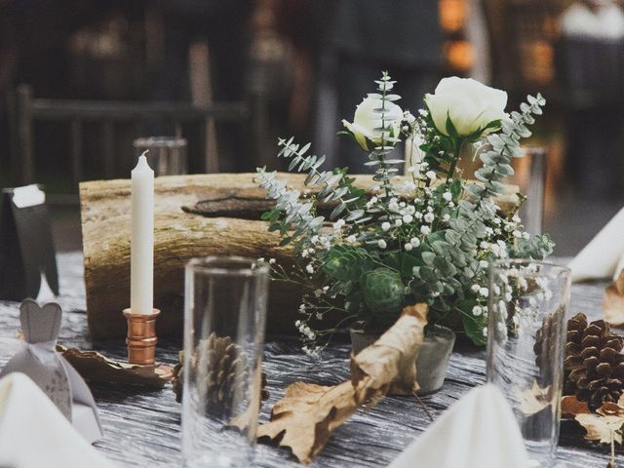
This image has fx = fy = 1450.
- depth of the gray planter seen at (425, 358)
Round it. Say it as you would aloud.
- One hundred thirty-eight centimetres.
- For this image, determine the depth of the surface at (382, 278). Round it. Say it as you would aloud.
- One hundred thirty-five centimetres.
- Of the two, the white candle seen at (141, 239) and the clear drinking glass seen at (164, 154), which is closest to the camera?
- The white candle.
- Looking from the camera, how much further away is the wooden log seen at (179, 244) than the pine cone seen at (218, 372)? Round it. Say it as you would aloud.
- Forty-five centimetres.
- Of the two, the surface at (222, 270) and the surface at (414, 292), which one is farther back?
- The surface at (414, 292).
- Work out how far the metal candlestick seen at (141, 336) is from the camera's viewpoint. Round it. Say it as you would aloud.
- One hundred forty-one centimetres.
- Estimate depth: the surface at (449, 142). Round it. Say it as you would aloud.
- One hundred thirty-six centimetres.
